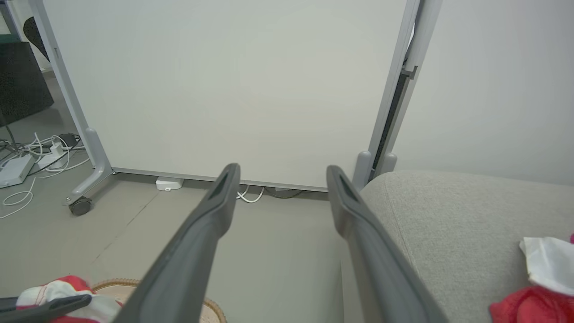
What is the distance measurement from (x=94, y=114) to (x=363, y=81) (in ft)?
2.87

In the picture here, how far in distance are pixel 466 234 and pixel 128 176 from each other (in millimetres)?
1110

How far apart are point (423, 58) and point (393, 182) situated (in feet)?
1.18

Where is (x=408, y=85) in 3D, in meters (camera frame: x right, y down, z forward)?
(0.329, -0.199, 0.577)

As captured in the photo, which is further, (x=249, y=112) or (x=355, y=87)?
(x=249, y=112)

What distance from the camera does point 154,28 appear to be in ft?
1.86

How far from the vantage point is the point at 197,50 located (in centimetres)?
58.6

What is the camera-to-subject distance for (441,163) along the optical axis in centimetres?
69.3

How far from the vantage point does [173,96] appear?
2.171 ft

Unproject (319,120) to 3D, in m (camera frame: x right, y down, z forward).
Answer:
(0.104, -0.118, 0.659)

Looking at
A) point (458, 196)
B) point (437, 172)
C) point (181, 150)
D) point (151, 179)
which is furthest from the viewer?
point (151, 179)

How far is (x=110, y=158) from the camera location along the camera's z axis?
2.684ft

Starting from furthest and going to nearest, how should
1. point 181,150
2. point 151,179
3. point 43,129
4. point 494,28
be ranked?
point 43,129, point 151,179, point 181,150, point 494,28

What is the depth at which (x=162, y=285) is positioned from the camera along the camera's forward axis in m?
0.05

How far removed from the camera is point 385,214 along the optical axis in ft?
1.14

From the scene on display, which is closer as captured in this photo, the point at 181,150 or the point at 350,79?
the point at 350,79

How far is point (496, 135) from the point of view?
620 mm

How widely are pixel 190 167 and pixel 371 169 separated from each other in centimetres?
64.3

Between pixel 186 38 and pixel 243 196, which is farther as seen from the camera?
pixel 243 196

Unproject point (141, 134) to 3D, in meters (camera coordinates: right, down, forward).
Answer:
(-0.498, -0.087, 0.746)

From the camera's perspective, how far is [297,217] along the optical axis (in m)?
0.77

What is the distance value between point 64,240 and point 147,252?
0.910 feet

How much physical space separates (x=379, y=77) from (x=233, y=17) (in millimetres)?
405
